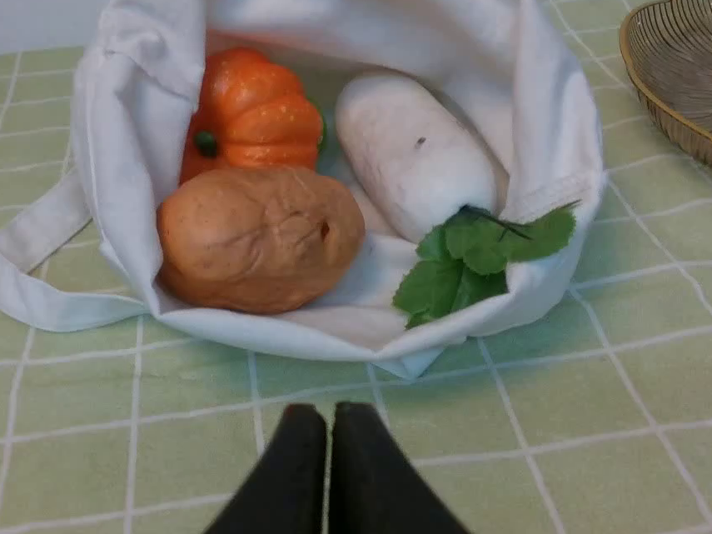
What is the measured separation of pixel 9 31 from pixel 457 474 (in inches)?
18.49

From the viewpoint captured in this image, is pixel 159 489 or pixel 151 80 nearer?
pixel 159 489

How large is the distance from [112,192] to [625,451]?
0.208 meters

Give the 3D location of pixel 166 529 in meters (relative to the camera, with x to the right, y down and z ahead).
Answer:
(-0.066, 0.091, 0.258)

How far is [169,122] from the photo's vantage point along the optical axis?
302 mm

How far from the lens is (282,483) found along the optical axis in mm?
88

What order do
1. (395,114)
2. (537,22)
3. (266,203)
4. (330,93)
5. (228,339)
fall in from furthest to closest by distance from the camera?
(330,93) → (395,114) → (537,22) → (266,203) → (228,339)

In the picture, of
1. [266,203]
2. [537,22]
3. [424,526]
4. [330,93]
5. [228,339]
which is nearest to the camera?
[424,526]

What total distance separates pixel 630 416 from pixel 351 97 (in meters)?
0.206

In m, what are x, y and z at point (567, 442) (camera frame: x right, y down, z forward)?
(0.076, 0.064, 0.277)

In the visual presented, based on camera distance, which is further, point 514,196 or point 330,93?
point 330,93

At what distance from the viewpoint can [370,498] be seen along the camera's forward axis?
86 millimetres

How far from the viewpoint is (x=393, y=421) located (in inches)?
11.29

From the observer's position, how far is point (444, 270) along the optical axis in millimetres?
305

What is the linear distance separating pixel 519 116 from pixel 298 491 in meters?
0.267

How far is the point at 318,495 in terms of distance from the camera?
0.089 metres

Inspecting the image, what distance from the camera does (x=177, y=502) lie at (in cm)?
26.6

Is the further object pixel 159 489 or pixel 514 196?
pixel 514 196

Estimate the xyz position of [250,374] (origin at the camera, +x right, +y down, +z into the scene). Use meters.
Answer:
(-0.044, 0.045, 0.309)

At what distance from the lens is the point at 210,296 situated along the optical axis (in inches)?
11.14

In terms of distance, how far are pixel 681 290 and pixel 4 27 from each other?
0.485 metres

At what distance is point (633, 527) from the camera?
0.253 metres

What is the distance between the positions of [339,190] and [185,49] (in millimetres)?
85
